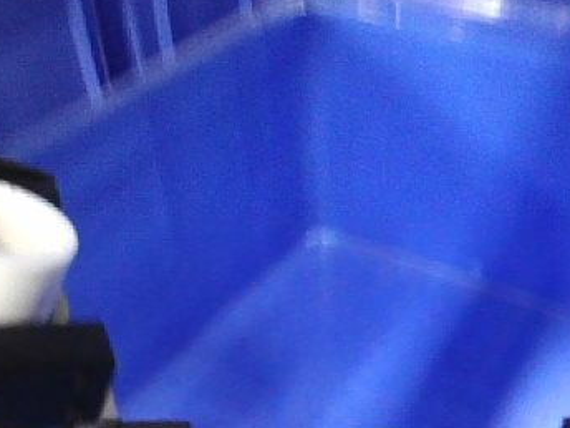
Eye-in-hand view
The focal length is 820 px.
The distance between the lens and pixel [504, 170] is 17.2 inches.
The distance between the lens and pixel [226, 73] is 16.1 inches.
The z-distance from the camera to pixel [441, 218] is 18.6 inches.
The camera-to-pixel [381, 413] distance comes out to 15.8 inches.
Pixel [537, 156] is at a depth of 16.6 inches.
